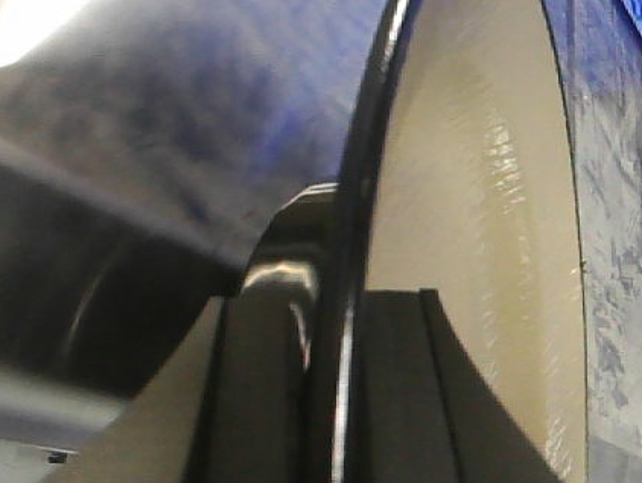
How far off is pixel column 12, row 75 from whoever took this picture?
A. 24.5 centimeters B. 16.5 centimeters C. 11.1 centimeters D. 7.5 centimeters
B. 16.5 centimeters
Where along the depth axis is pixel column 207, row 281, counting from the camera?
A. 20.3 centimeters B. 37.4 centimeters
A. 20.3 centimeters
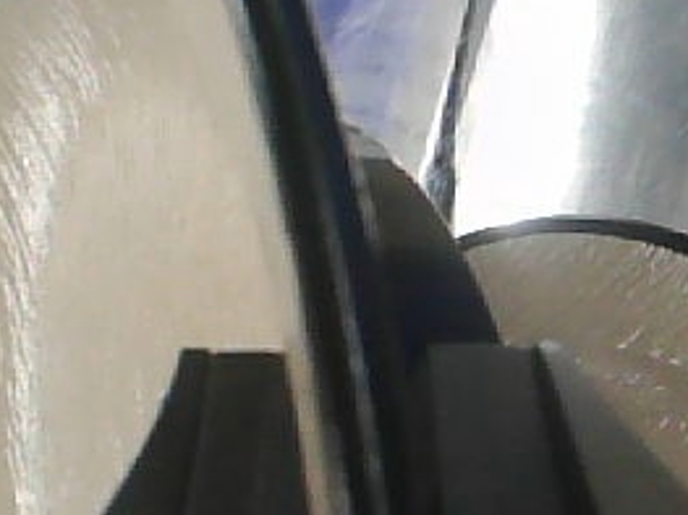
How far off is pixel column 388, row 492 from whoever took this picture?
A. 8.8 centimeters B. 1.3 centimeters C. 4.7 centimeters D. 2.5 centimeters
A. 8.8 centimeters
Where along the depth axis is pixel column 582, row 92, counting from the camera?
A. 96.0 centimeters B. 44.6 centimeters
B. 44.6 centimeters
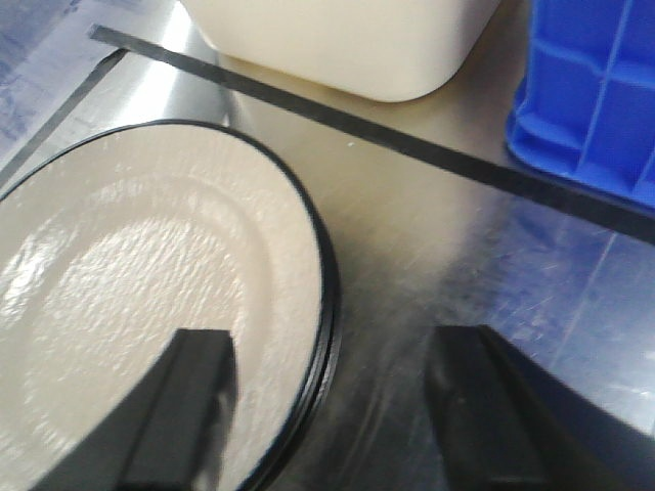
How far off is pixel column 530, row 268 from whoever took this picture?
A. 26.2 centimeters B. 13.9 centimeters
A. 26.2 centimeters
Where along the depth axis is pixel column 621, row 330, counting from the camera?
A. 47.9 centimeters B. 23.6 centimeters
B. 23.6 centimeters
